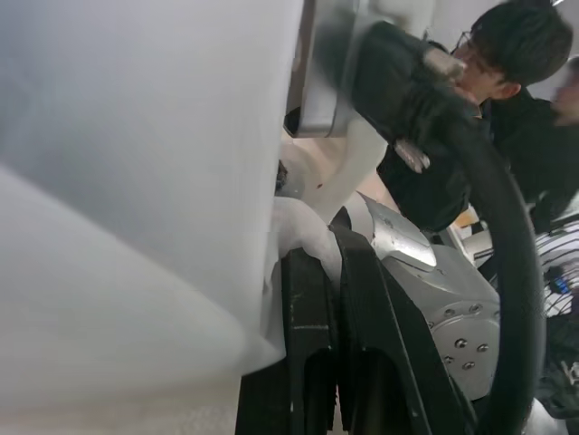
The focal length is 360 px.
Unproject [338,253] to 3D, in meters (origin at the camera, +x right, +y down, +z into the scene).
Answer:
(0.010, 0.007, 0.075)

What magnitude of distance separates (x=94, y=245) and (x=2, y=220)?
28 millimetres

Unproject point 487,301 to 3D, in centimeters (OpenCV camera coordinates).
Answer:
(9.5, 4.0, 17.1)

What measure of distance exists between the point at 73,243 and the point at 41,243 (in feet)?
0.040

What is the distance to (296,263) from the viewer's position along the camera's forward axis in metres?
0.072

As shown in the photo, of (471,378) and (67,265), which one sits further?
(471,378)

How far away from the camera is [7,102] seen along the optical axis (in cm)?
9.1

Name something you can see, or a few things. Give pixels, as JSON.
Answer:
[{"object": "person", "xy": [507, 101]}]

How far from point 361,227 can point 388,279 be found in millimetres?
103

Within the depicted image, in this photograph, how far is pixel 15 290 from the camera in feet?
0.311

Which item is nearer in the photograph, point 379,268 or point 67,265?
point 379,268

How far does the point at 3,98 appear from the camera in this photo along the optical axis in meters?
0.090

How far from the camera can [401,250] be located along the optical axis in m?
0.177

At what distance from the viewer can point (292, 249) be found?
0.248ft

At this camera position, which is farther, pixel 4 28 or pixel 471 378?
pixel 471 378

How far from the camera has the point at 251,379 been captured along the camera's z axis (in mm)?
59

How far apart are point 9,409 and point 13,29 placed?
9.9 cm

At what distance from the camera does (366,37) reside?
3.56 inches
